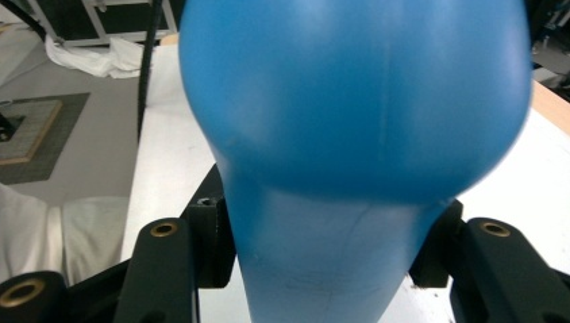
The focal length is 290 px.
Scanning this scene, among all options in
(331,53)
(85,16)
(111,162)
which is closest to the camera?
(331,53)

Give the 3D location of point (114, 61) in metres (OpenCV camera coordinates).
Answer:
(-0.968, -0.567, 1.648)

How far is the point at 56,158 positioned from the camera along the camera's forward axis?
1205 millimetres

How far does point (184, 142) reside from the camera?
1.133 ft

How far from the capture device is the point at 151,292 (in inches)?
1.97

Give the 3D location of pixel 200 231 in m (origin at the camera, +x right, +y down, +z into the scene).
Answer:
(-0.022, 0.018, 0.075)

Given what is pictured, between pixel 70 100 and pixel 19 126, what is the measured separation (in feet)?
0.829

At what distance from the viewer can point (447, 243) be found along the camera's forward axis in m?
0.076

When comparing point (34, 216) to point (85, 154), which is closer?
point (34, 216)

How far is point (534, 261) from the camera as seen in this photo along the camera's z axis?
0.189 feet

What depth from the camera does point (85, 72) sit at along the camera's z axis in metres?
1.669

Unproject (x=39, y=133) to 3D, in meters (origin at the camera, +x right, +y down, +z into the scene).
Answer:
(-1.075, -0.125, 1.274)

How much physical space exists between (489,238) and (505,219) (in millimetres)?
262

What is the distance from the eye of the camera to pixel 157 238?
66 millimetres

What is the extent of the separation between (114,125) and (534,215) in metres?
1.502

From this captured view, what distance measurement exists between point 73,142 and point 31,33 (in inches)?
54.79

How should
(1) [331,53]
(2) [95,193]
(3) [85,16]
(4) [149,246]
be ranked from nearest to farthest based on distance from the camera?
(1) [331,53] < (4) [149,246] < (2) [95,193] < (3) [85,16]

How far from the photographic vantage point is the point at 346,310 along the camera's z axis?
0.080 m

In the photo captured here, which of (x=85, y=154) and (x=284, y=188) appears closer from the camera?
(x=284, y=188)

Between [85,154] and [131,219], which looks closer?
[131,219]

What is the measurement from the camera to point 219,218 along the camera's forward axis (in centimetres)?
7.6

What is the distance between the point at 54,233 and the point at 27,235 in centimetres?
2.6

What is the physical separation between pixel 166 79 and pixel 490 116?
466 millimetres
